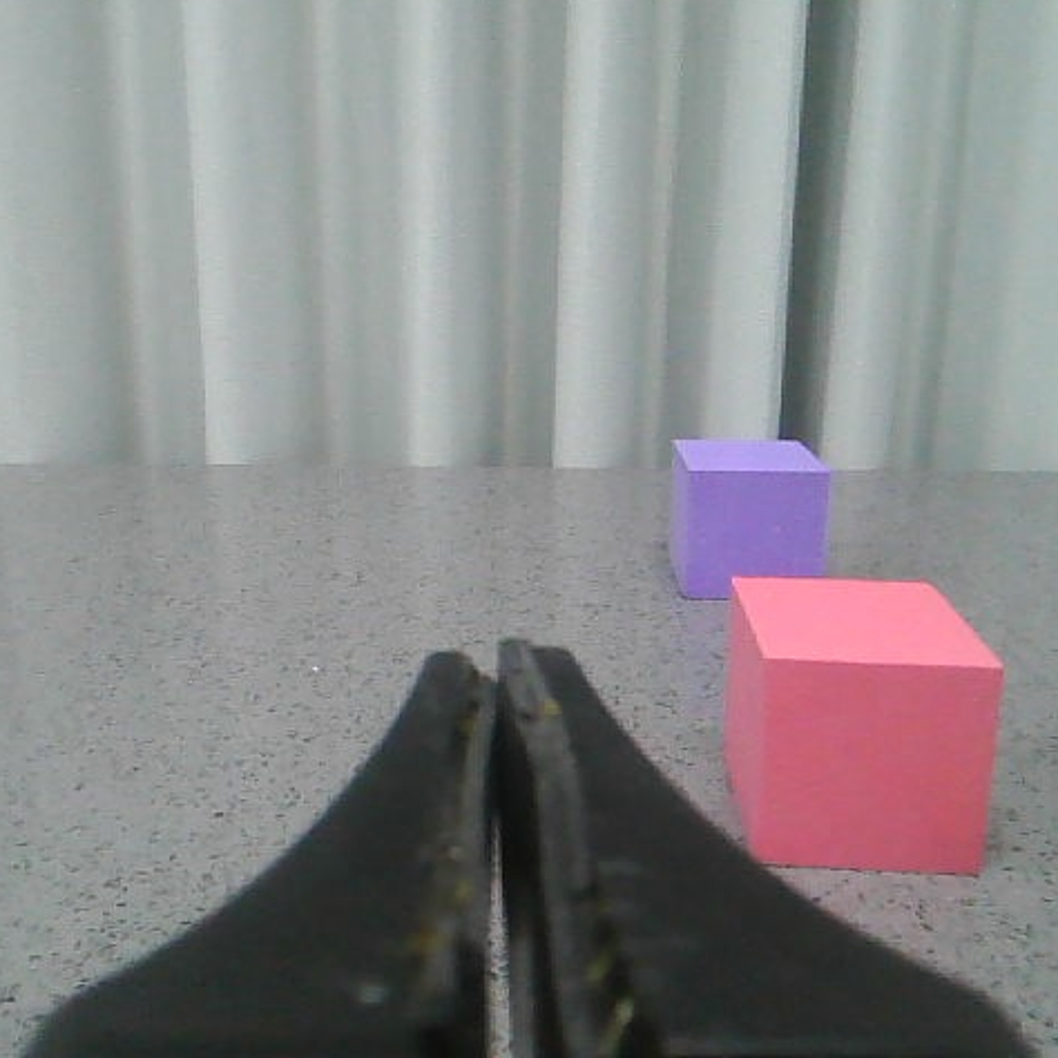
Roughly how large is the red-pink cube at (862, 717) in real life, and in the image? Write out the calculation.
Actual span ≈ 8.2 cm
Endpoints: (855, 869), (869, 582)
Span in pixels = √((869 − 855)² + (869 − 582)²) = 287 px
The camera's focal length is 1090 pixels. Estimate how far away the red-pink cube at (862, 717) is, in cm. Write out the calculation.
Depth = focal length × actual span ÷ span in pixels = 1090 × 8.2 ÷ 287 = 31.1 cm
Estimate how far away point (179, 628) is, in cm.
45.7
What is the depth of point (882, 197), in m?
0.689
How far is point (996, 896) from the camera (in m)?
0.285
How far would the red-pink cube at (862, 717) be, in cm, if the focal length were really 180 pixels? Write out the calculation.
Depth = focal length × actual span ÷ span in pixels = 180 × 8.2 ÷ 287 = 5.1 cm
